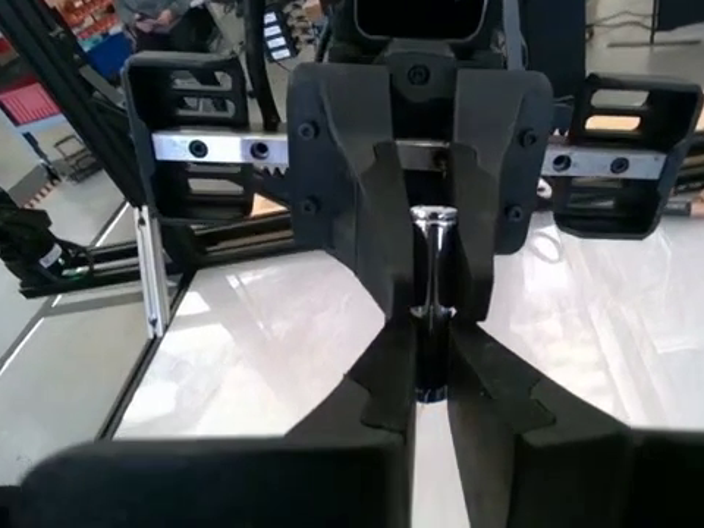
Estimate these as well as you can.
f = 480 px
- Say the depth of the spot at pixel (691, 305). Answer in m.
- About 0.363 m from the camera.
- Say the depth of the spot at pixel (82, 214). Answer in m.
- About 2.920 m from the camera.
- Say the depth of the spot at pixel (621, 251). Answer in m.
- About 0.428 m from the camera.
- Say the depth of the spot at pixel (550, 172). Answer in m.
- About 0.158 m from the camera.
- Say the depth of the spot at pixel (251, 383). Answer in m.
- About 0.460 m from the camera.
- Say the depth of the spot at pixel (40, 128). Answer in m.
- About 3.244 m from the camera.
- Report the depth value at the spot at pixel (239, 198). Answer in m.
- It's roughly 0.179 m from the lens.
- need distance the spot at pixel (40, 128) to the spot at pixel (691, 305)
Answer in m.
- They're about 3.813 m apart.
